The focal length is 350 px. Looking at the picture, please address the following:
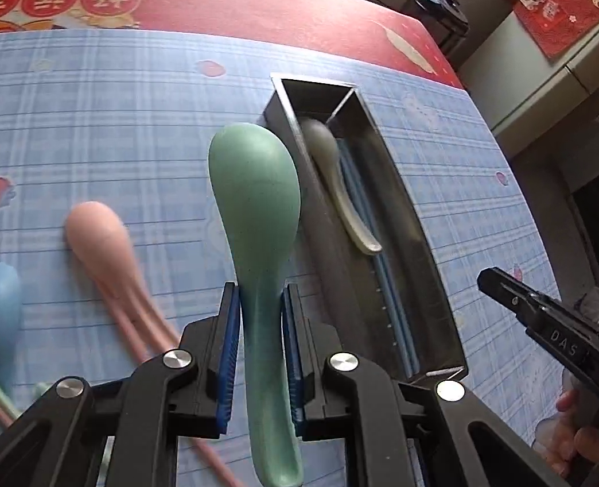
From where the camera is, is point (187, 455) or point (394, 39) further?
point (394, 39)

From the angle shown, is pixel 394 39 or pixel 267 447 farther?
pixel 394 39

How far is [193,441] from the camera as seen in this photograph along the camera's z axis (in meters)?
0.186

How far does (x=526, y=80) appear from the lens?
1338 mm

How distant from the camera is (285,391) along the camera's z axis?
0.374 ft

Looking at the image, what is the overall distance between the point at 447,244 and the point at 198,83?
11.72 inches

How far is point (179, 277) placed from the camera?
0.220m

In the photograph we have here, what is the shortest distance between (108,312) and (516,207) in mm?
539

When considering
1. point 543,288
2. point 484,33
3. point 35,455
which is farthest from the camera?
point 484,33

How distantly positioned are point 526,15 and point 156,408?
1999 millimetres

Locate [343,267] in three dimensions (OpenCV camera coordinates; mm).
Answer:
(29, 16, 231)

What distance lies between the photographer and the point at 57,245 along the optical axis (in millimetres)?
187

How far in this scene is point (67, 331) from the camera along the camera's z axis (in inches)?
6.84

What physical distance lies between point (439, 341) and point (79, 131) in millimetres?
331

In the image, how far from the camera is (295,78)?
0.941 ft

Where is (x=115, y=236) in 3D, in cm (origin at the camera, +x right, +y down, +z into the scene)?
(-11.0, -0.2, 19.2)

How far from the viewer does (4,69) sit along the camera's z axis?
19.7 cm

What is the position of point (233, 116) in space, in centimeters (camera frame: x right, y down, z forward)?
(-5.7, -11.0, 28.9)

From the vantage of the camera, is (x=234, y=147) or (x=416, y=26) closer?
(x=234, y=147)

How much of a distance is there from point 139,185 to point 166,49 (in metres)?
0.157

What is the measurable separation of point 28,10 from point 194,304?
349mm

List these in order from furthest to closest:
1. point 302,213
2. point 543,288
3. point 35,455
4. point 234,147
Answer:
point 543,288 > point 302,213 > point 234,147 > point 35,455

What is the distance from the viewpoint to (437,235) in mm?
353
